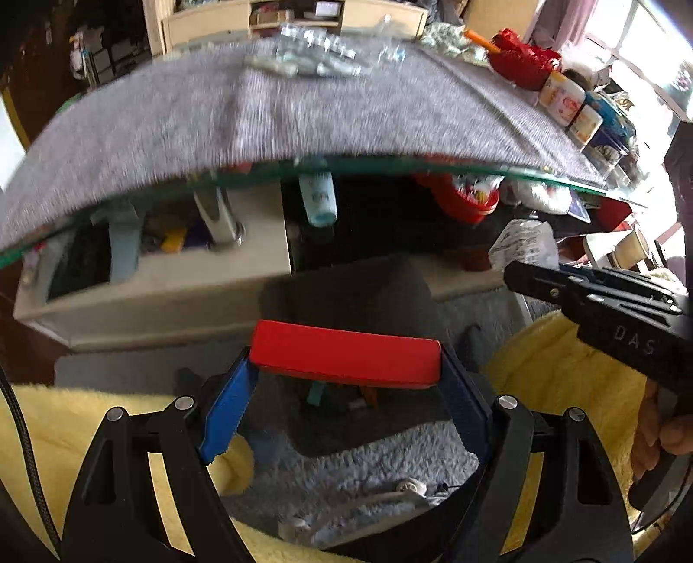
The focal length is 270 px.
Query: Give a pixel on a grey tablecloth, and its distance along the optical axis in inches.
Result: column 303, row 113, 7.1 inches
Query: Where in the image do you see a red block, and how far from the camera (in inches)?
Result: column 347, row 353, 4.0 inches
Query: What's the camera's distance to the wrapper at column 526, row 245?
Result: Estimated at 5.1 inches.
